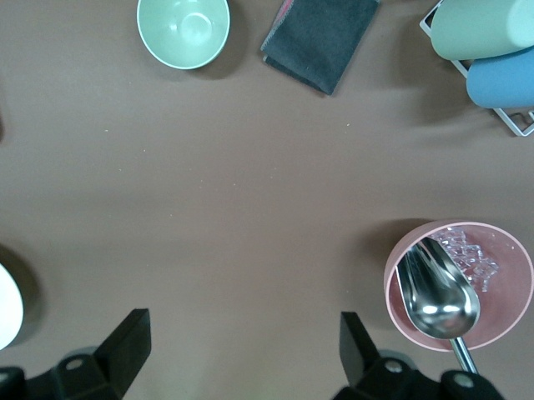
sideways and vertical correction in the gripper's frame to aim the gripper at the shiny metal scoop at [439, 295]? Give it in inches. Right by 10.0 inches, then down by 4.2 inches.
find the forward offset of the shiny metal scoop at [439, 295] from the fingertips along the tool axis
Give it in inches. 10.9 inches.
